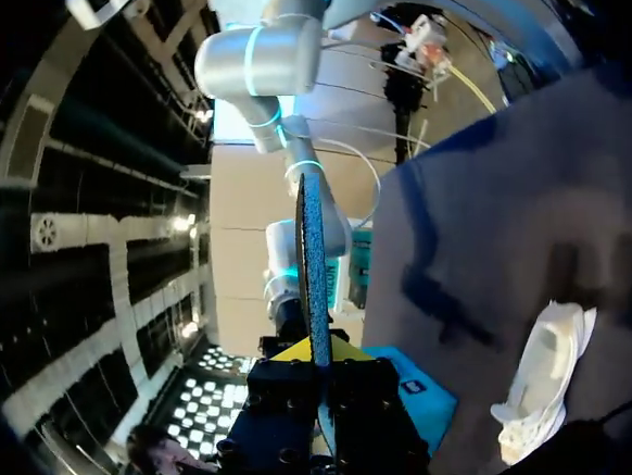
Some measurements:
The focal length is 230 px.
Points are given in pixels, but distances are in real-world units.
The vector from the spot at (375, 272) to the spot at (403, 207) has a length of 32.3 cm.
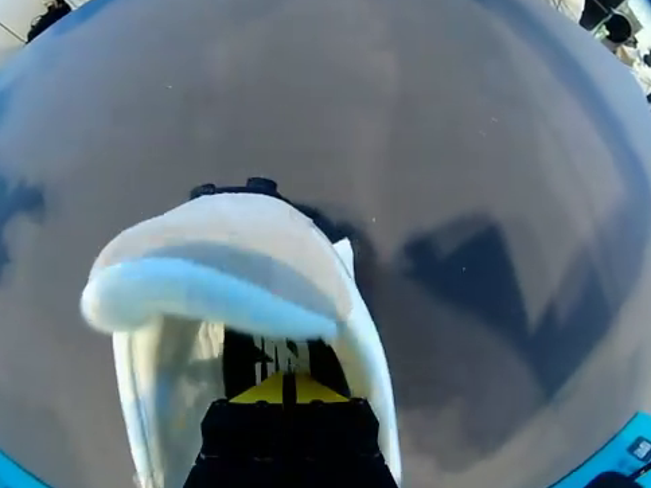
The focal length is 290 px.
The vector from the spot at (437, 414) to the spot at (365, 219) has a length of 13.4 cm.
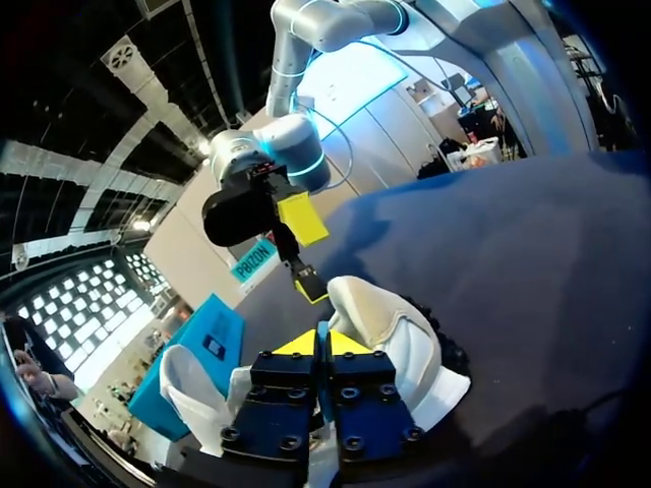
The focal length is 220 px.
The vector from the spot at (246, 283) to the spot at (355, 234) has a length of 134.0 cm.
